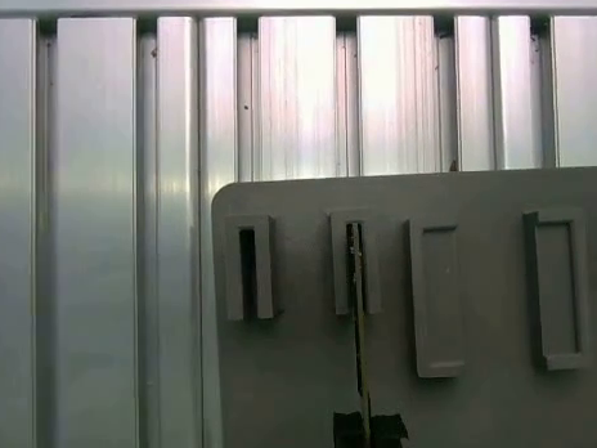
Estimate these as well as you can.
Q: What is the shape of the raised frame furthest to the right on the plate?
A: It is an elongated rectangle.
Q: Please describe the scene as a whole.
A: A flat grey plate with a rounded corner rests against a shiny, ribbed metal surface. The plate carries a row of four raised rectangular features, some with narrow dark slots and others with wider recesses. A thin object extends upward from dark gripping parts at the bottom edge and lines up with one of the slots.
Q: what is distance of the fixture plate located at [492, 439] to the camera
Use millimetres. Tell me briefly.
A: 186 millimetres from the camera.
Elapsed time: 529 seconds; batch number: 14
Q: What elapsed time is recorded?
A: The recorded elapsed time is 529 seconds.
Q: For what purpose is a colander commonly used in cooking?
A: A colander is commonly used to drain liquid from foods such as pasta or washed vegetables.
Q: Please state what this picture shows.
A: The picture shows a grey plate with raised rectangular features on a ribbed metal surface, with a thin, narrow object extending from the bottom edge to one of the slots.
